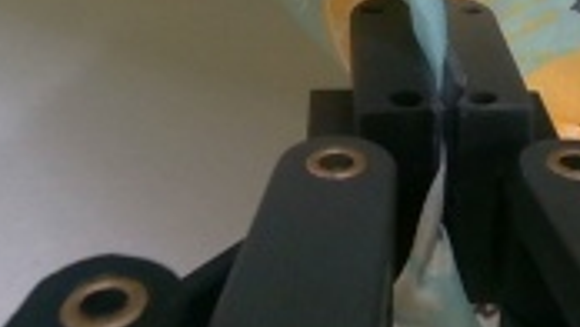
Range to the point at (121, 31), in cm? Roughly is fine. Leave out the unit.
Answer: 24
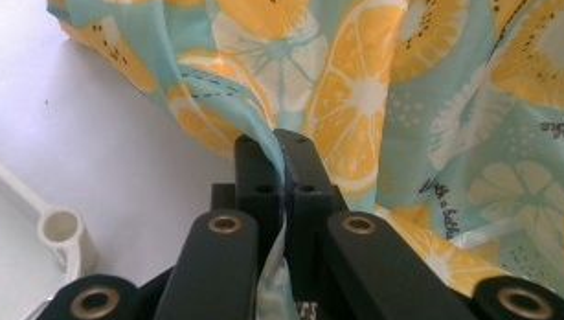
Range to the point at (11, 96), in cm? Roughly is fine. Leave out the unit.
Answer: 21
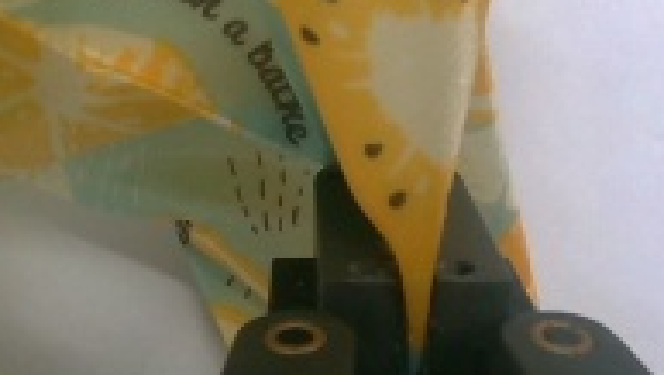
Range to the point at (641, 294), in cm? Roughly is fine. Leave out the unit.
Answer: 15
